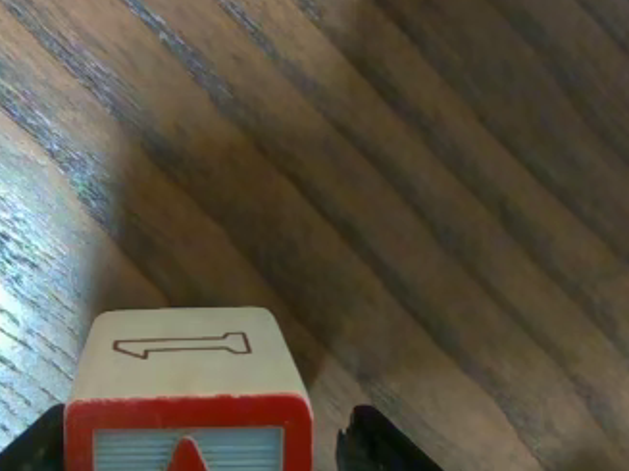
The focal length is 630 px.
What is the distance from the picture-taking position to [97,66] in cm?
9.0

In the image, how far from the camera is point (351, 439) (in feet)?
0.299

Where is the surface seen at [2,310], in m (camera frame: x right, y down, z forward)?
(-0.050, 0.012, 0.094)

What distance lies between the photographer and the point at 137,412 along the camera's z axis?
0.071 meters

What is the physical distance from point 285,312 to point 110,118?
4.3 cm

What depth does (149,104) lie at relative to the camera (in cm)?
9.3

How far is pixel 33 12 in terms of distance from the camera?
0.086m

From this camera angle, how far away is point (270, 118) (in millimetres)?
97

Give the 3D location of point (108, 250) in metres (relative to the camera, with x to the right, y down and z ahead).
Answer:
(-0.033, 0.003, 0.096)

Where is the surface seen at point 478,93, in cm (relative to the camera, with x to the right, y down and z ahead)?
(2.5, -2.3, 10.4)

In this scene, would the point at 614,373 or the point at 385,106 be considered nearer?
the point at 385,106

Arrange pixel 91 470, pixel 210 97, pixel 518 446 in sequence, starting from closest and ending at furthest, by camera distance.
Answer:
pixel 91 470
pixel 210 97
pixel 518 446

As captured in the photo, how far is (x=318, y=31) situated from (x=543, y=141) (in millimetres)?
41

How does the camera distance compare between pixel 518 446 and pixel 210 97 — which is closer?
pixel 210 97

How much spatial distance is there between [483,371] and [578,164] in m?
0.039

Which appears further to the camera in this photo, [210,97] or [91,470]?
[210,97]

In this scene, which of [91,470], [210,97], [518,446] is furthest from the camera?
[518,446]

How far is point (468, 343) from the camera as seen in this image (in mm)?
114

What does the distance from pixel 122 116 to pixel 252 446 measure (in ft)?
0.169

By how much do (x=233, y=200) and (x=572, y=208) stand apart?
0.057 metres

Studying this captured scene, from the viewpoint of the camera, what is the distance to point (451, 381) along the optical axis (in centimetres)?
11.5

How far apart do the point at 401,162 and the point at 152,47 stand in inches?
1.70

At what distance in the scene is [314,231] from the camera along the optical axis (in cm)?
10.3
